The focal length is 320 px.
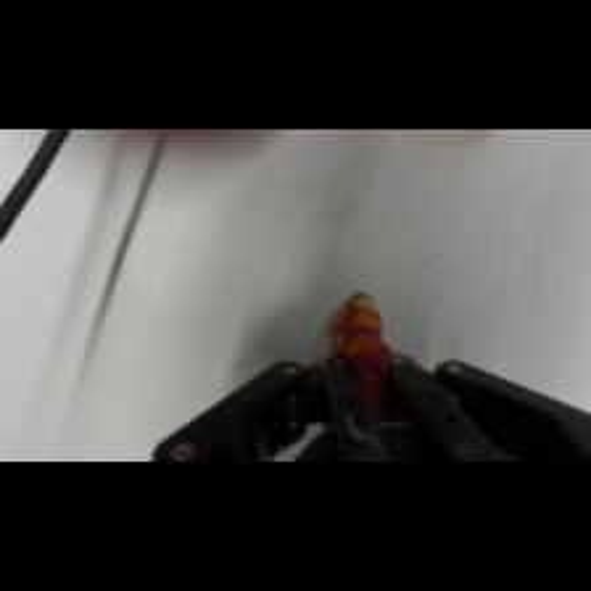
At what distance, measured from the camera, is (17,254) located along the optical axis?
0.595 ft

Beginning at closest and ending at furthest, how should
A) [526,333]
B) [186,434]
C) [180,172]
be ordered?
[186,434]
[180,172]
[526,333]

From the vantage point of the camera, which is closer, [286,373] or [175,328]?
[286,373]

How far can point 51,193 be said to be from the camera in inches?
7.12

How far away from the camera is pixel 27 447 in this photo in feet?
0.61

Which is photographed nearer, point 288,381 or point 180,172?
point 288,381

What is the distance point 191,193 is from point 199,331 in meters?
0.08

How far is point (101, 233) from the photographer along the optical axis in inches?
7.25

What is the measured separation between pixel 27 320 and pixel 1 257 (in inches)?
1.51

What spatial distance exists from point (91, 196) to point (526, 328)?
0.28m

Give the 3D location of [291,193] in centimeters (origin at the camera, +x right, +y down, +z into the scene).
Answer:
(-0.3, -6.3, 19.0)

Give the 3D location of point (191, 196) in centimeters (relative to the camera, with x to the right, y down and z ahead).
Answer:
(-6.2, -6.0, 18.6)

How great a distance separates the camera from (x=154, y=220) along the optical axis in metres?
0.19

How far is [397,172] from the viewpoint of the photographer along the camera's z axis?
0.638 feet

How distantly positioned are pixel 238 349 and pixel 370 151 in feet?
0.47

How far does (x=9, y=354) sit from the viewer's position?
0.603ft

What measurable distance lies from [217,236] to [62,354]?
0.374 feet

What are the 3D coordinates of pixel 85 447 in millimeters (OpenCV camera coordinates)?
(-125, 88, 189)

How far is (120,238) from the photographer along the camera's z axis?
0.18 metres

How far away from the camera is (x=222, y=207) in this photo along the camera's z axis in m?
0.19

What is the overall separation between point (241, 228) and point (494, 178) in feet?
0.53

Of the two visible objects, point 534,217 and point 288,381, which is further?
point 534,217

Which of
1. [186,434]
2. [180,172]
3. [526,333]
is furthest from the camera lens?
[526,333]
